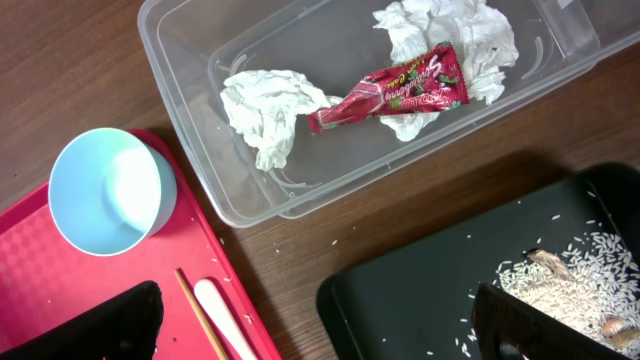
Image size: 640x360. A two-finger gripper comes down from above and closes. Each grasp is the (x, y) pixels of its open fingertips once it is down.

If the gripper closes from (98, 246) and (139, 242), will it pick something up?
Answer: No

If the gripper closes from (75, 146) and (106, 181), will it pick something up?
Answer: Yes

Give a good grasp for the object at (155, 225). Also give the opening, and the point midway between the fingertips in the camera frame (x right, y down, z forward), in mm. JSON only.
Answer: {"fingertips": [[95, 126], [118, 163]], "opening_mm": 48, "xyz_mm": [-216, -35, 330]}

